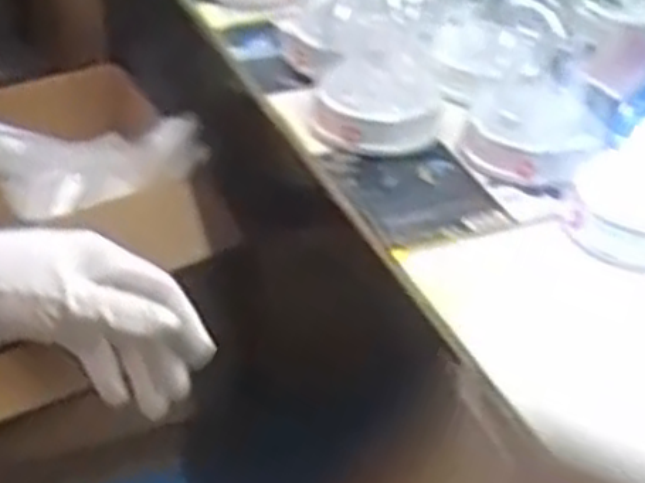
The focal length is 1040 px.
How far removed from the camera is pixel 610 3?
101.1 centimetres

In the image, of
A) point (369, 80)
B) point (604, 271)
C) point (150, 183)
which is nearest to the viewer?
point (604, 271)

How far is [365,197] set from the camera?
1.04 m

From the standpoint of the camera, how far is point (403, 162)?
109.5 cm

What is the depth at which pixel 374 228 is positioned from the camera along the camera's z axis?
1024 millimetres

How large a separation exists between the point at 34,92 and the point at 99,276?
1233mm

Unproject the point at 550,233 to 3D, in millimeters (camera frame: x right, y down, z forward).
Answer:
(223, -8, 1009)

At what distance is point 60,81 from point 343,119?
75.0 centimetres

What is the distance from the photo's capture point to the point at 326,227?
5.441 feet

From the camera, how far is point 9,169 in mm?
1537

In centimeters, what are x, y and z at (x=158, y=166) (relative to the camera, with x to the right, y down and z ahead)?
(-23.5, -10.8, 150.5)

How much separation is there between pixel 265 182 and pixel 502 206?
716 mm

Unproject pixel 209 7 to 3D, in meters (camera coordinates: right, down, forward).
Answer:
(-0.155, -0.320, 1.431)

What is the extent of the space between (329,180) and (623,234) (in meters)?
0.30

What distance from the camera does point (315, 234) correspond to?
1681 millimetres

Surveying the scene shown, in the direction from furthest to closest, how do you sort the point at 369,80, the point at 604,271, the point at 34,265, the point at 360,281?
the point at 360,281 > the point at 369,80 > the point at 604,271 > the point at 34,265

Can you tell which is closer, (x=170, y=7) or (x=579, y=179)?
(x=579, y=179)

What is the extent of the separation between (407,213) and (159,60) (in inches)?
33.29

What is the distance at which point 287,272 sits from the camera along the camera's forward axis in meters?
1.75

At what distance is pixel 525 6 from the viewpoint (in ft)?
3.55

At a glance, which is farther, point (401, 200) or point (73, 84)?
point (73, 84)

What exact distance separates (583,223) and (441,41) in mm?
362

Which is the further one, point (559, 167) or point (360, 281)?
point (360, 281)
